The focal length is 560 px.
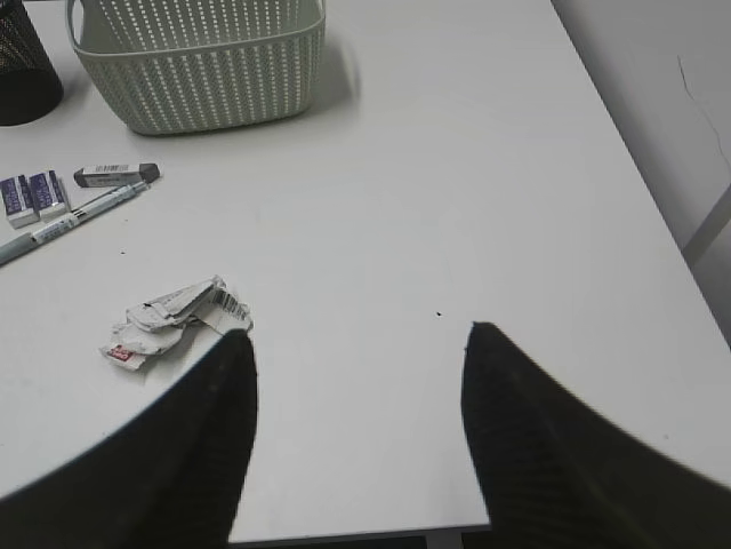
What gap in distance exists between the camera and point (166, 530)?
6.8 centimetres

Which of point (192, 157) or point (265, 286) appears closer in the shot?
point (265, 286)

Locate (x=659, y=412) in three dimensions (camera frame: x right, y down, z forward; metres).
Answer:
(0.178, 0.097, 0.343)

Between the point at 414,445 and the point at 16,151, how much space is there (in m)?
0.421

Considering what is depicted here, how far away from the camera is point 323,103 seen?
20.77 inches

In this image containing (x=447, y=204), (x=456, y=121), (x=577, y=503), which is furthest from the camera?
(x=456, y=121)

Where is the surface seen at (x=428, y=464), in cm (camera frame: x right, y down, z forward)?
(3.6, 12.2, 32.4)

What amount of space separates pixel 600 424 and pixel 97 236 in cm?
42.5

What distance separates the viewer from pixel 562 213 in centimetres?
44.0

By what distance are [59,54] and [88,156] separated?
0.558 feet

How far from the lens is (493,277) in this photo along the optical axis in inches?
15.89

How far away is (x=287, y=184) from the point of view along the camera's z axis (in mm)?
462

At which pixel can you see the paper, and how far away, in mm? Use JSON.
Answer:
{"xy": [173, 321], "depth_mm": 359}

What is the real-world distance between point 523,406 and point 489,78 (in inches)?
20.02

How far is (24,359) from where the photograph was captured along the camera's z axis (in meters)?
0.368

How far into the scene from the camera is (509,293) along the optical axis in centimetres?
39.5

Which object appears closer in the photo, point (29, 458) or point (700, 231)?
point (29, 458)

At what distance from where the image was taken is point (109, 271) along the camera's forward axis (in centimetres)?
40.9
